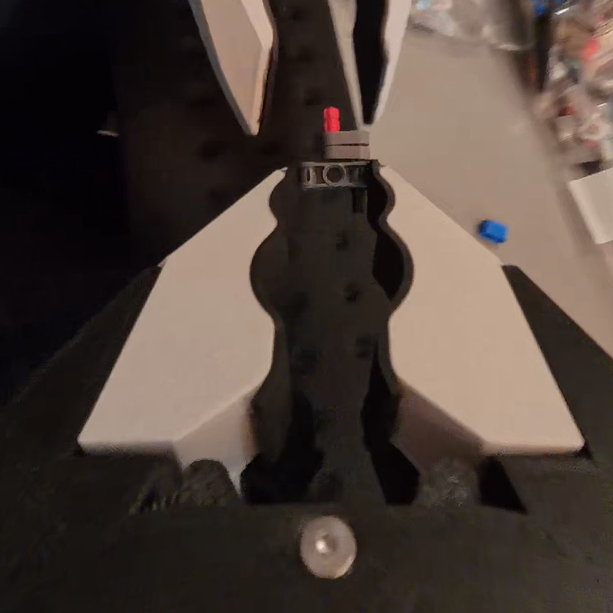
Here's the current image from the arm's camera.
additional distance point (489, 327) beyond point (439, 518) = 25 mm
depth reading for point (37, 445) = 69 mm
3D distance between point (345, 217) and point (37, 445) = 147 mm
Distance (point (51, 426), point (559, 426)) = 69 mm
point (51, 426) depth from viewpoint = 71 mm
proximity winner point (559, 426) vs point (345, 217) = point (559, 426)
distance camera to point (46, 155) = 361 mm
